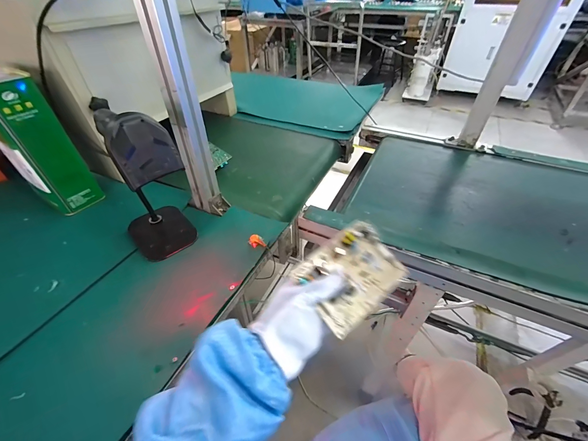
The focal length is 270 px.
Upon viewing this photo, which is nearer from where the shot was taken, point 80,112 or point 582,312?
point 582,312

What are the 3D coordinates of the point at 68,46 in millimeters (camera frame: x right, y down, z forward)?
(-417, -321, 494)

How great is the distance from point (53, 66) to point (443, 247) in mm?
773

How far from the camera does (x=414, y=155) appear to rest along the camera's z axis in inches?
27.87

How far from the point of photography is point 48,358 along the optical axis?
1.195 ft

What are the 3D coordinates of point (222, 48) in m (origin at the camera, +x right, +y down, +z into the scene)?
(-0.217, -0.519, 0.807)

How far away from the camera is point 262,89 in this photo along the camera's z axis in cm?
124.8

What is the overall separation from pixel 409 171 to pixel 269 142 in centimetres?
39.4

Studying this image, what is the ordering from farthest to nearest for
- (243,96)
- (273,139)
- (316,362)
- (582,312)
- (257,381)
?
(243,96), (316,362), (273,139), (582,312), (257,381)

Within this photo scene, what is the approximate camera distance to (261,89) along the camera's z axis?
1.244m

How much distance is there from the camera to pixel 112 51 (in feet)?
1.806

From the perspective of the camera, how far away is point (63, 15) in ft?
1.527

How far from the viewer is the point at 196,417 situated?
24.1 cm

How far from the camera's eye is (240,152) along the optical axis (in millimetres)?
743

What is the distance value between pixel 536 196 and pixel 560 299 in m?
0.270

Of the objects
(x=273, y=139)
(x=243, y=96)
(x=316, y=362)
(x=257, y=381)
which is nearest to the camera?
(x=257, y=381)

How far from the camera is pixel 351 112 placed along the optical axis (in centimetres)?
84.6

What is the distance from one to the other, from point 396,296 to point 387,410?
211 millimetres

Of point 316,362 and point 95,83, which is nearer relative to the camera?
point 95,83

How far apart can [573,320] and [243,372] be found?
0.476 m

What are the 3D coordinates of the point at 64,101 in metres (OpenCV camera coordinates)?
(-0.461, -0.239, 0.536)

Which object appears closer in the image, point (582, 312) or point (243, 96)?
point (582, 312)

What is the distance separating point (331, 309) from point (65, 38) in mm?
655
